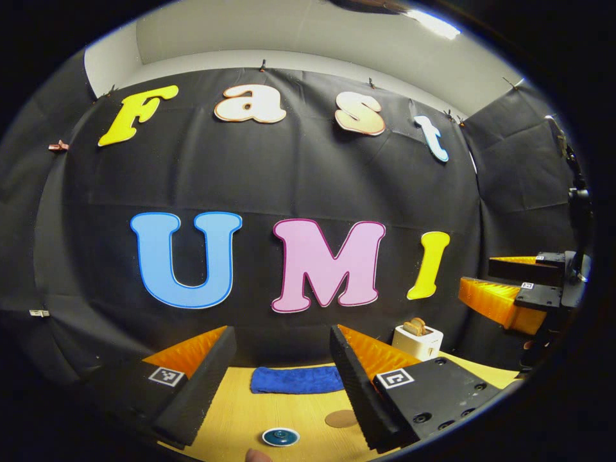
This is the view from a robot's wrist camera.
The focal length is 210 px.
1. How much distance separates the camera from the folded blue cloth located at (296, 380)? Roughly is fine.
Approximately 0.50 metres.
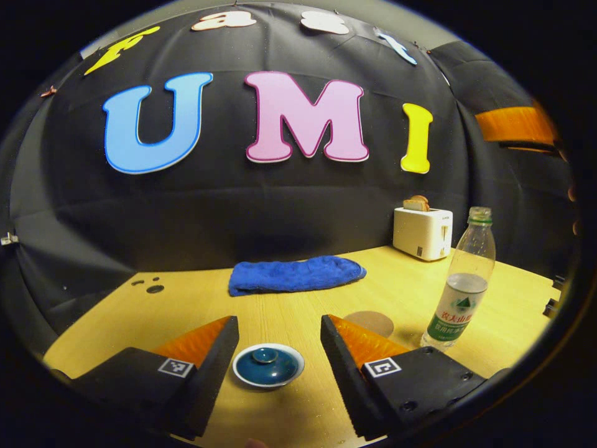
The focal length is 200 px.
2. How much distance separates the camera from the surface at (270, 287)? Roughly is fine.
Approximately 0.41 metres.
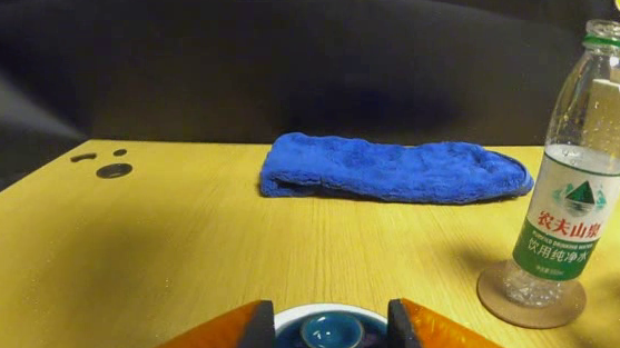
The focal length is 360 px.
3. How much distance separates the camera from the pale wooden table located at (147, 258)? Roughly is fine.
Approximately 0.27 metres.
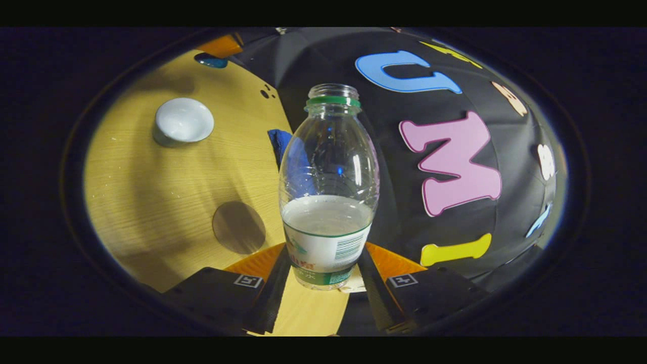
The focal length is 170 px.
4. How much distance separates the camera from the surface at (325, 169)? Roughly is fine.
Approximately 0.08 metres.
